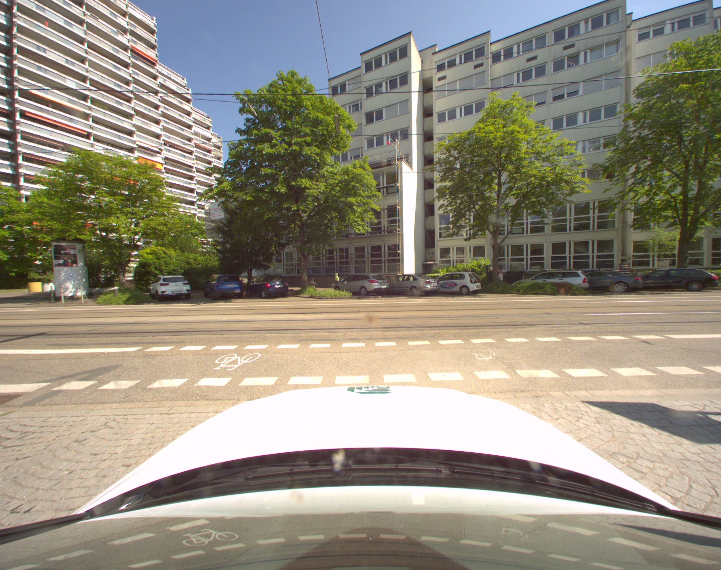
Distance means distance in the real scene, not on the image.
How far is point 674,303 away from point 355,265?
21.8 meters

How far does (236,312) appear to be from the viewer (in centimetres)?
1084

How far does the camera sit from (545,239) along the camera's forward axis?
90.3ft

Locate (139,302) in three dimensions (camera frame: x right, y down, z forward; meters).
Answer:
(-13.52, 1.14, 16.13)

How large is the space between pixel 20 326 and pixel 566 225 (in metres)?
40.9

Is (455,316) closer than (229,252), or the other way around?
(455,316)

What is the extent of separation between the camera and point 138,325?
853 centimetres

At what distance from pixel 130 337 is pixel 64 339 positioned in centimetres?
179

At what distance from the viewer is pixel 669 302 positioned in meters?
11.2

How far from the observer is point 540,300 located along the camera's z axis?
13335mm

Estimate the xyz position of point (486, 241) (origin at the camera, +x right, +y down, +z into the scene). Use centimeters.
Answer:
(1273, -438, 2846)

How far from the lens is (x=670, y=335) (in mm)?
5903

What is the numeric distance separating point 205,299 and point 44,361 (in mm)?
12942

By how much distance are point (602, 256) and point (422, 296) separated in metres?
21.2

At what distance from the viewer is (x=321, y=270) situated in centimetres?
2772

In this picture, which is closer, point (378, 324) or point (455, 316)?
point (378, 324)

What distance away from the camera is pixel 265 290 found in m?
16.9

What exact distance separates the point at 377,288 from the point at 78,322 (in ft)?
43.2

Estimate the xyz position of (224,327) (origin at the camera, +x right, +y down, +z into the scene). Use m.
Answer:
(-4.11, 1.27, 7.88)

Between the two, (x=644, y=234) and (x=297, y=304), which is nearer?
(x=297, y=304)

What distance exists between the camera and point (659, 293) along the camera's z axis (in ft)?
51.6

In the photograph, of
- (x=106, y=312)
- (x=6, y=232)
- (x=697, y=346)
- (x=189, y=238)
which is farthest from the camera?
(x=189, y=238)

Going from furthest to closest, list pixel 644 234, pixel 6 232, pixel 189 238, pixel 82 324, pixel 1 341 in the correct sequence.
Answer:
pixel 189 238
pixel 6 232
pixel 644 234
pixel 82 324
pixel 1 341
